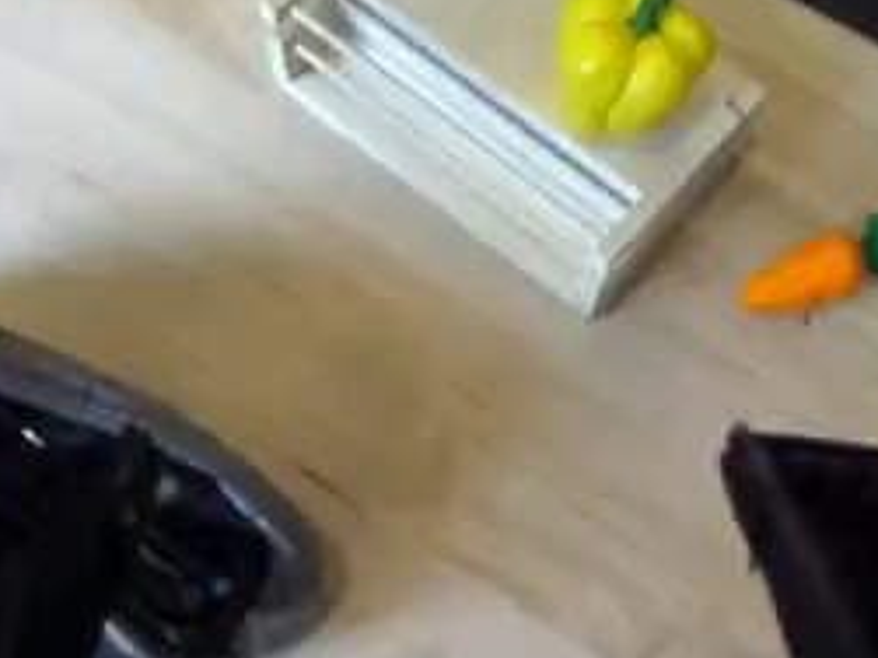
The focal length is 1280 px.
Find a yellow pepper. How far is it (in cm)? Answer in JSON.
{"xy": [634, 40], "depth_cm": 47.7}
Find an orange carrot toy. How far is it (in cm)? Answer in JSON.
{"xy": [820, 267], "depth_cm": 53.7}
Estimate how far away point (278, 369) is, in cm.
54.9
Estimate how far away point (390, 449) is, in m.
0.538
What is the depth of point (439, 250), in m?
0.567
